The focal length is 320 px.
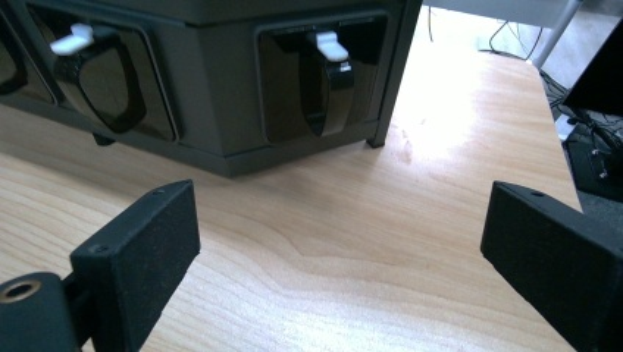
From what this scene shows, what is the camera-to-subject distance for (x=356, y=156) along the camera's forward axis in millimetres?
259

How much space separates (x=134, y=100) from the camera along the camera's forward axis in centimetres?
19.5

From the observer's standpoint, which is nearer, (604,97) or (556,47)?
(604,97)

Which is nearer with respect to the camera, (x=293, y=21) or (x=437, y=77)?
(x=293, y=21)

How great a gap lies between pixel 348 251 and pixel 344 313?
0.125 feet

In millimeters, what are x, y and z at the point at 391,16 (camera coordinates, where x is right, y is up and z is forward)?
(47, 92, 183)

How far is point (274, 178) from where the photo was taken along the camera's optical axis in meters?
0.24

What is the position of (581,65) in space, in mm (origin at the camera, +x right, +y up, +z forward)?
(1564, 649, 1831)

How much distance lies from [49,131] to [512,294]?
356 millimetres

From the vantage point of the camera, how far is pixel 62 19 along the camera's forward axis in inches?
6.67

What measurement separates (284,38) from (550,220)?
140mm

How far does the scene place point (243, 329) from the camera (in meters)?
0.16

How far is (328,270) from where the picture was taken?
18.7cm

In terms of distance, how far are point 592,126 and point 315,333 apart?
1623 mm

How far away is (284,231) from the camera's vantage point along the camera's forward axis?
0.20 m

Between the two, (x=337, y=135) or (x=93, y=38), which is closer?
(x=93, y=38)

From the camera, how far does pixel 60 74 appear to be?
162 mm
